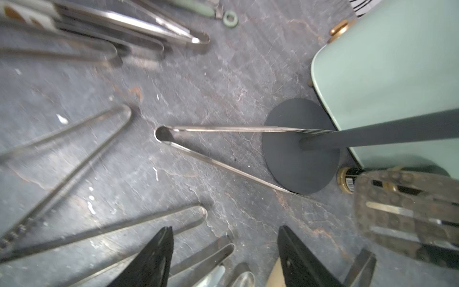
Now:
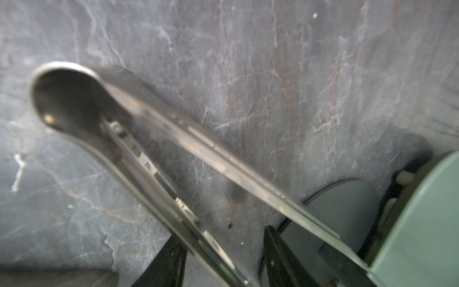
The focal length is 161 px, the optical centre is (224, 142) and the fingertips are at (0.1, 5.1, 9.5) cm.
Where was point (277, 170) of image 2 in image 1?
[236, 124]
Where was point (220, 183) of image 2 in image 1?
[216, 143]
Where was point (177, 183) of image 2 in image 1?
[200, 152]
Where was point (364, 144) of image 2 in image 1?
[270, 87]
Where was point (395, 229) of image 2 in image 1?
[326, 104]
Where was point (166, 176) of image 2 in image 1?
[195, 152]
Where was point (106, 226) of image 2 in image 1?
[186, 182]
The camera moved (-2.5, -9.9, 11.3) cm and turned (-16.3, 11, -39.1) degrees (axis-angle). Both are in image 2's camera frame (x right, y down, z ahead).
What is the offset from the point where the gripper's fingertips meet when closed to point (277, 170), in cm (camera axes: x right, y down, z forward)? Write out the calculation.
In image 1: (236, 124)
Lens distortion: small
Without the rotation = (236, 124) rotated by (16.3, -11, 39.1) degrees = (232, 81)
Disparity in y = 81 − 170 = -89 px
Pixels from centre = 81 − 142 = -61 px
Depth = (focal length × move down − pixels from centre × move ahead) / disparity = (161 × (-9.9) − (-61) × 11.3) / (-89) = (-1593.9 − (-689.3)) / (-89) = -904.6 / (-89) = 10.2 cm
Right of the camera ≈ 3.3 cm
Down from the camera ≈ 1.6 cm
From the fingertips = (right, down, depth) − fingertips = (3.3, 1.6, 10.2) − (0.1, 5.1, 9.5) = (3.2, -3.5, 0.7) cm
Between the fingers? no
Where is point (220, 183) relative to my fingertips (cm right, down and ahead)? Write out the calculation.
In image 1: (216, 143)
Lens distortion: small
Without the rotation = (216, 143) rotated by (16.3, -11, 39.1) degrees = (203, 82)
Disparity in y = 82 − 183 = -101 px
Pixels from centre = 82 − 142 = -60 px
Depth = (focal length × move down − pixels from centre × move ahead) / disparity = (161 × (-9.9) − (-60) × 11.3) / (-101) = (-1593.9 − (-678)) / (-101) = -915.9 / (-101) = 9.1 cm
Right of the camera ≈ -0.2 cm
Down from the camera ≈ 2.1 cm
From the fingertips = (right, down, depth) − fingertips = (-0.2, 2.1, 9.1) − (0.1, 5.1, 9.5) = (-0.3, -3.0, -0.4) cm
Between the fingers? no
